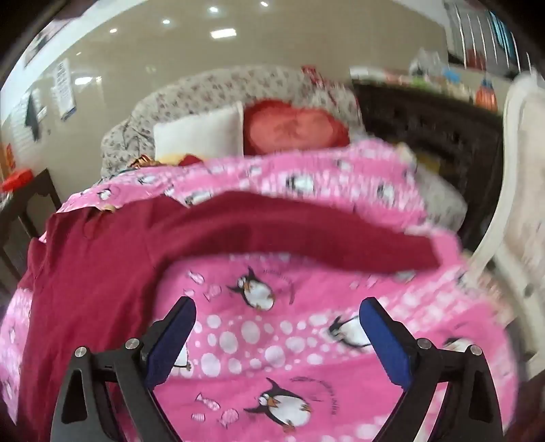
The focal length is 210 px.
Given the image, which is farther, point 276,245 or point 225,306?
point 276,245

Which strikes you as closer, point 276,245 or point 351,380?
point 351,380

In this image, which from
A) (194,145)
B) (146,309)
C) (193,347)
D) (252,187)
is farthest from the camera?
(194,145)

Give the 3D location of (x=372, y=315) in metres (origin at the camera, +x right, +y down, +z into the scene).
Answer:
(0.051, 0.039, 0.096)

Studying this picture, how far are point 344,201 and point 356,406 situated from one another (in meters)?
0.314

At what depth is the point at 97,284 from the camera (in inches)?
8.52

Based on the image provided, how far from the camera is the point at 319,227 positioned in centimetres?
26.9

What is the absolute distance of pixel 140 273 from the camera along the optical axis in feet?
0.685

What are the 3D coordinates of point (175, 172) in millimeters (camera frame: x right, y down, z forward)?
(-253, -175, 478)

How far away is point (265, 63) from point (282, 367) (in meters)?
1.305

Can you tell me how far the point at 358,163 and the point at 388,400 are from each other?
439 mm

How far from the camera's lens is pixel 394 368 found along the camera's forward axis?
0.065 metres

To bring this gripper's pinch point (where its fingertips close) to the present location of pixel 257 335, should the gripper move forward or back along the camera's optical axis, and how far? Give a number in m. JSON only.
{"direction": "forward", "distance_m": 0.057}

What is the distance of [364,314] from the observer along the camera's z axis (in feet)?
0.345

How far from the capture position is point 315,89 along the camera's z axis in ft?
2.612

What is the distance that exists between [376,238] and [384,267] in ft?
0.139

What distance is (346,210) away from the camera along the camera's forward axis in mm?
342

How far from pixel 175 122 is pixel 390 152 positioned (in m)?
0.840

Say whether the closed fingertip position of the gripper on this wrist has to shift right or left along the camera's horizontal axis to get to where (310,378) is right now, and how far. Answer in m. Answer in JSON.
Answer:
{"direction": "right", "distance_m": 0.030}

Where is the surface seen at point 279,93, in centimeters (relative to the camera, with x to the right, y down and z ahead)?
(2.2, -65.8, 77.1)

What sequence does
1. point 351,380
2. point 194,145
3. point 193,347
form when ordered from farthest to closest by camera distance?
point 194,145 > point 193,347 > point 351,380

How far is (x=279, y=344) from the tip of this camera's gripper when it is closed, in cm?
8.2

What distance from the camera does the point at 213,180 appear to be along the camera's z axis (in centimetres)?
40.7

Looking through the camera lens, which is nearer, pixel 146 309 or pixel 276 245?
pixel 146 309

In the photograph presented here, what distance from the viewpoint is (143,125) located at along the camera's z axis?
0.751 metres

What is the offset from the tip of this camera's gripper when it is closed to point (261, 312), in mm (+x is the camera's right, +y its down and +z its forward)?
(-14, 37, 76)

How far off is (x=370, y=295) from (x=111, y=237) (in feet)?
1.279
